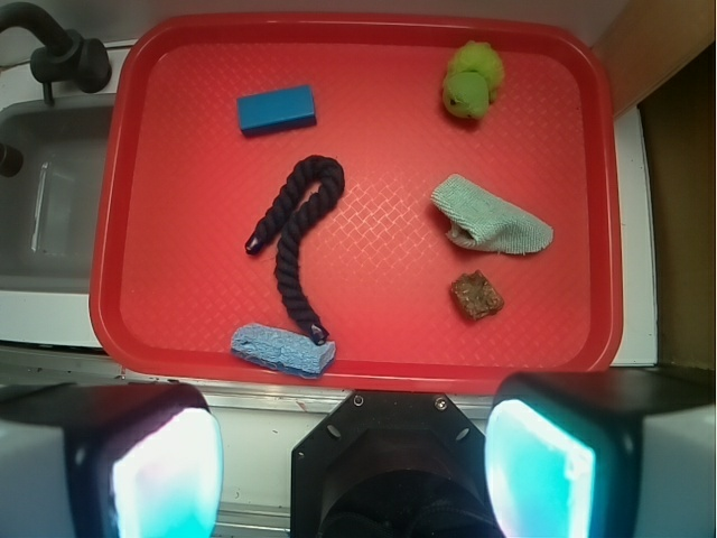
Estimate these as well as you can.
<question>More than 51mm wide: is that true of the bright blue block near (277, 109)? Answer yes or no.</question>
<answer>no</answer>
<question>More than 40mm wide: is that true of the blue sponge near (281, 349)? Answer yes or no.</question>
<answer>no</answer>
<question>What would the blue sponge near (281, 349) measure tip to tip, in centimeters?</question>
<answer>Maybe 7cm.</answer>
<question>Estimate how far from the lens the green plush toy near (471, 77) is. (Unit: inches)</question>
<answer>That's 11in.</answer>
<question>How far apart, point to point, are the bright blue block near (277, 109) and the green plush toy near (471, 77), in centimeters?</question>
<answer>Roughly 15cm.</answer>
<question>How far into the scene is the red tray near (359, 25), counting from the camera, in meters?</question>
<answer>0.29m from the camera.</answer>
